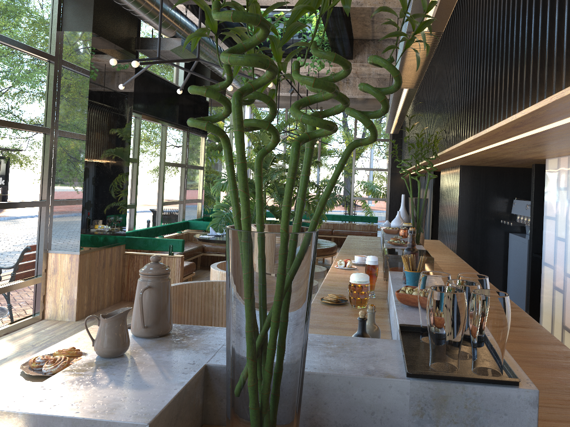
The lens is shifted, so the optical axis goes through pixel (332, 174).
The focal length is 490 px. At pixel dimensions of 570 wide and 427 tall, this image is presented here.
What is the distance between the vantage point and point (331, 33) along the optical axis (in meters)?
7.79

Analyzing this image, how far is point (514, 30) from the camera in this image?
268 cm

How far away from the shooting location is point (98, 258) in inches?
234

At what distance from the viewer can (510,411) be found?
1.19 m

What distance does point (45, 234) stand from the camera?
5.55m

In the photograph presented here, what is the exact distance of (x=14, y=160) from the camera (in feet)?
16.7

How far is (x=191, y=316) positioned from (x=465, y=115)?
8.47 feet

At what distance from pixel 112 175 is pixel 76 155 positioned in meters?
0.65

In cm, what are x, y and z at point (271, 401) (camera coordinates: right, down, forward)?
(-12, 46, 100)

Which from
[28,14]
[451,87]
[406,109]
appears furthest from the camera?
[28,14]

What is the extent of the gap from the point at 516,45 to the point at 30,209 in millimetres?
5183

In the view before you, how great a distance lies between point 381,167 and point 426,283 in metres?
12.1

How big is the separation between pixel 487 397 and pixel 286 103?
42.1ft

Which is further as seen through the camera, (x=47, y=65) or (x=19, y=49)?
(x=47, y=65)

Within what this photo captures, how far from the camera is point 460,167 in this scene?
7078 millimetres

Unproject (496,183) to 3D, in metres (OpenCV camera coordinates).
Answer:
(2.33, 0.13, 7.03)

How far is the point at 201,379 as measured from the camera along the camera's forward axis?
1.22 m

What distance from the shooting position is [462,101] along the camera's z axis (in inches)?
165

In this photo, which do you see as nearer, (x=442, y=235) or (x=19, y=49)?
(x=19, y=49)

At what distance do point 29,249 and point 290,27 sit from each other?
5548 millimetres

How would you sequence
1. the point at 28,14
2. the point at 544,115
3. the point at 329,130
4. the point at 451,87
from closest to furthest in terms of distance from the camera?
the point at 329,130, the point at 544,115, the point at 451,87, the point at 28,14

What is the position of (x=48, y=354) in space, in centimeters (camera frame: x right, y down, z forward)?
(-94, 60, 164)

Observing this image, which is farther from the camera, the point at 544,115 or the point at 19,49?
the point at 19,49
